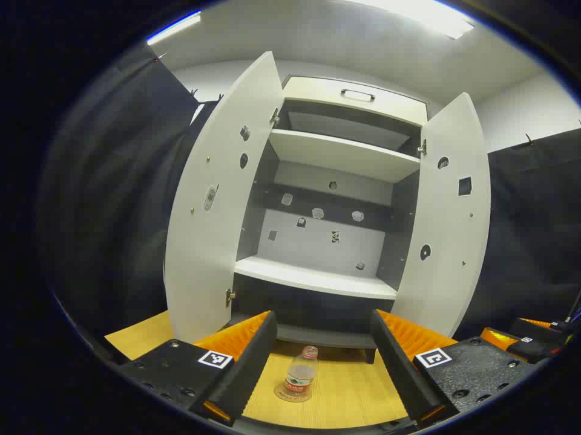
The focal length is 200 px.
| point <323, 268> distance to camera | 737 mm |
| distance from point <238, 306> to point <323, 268> | 372 mm |
| point <292, 155> depth value | 711 mm |
| range delta point <238, 306> minus point <408, 357> | 478 mm |
| point <253, 204> camera range | 607 mm |
| point <422, 343> camera depth | 68 mm |
| distance camera to point <419, 295> | 322 mm |
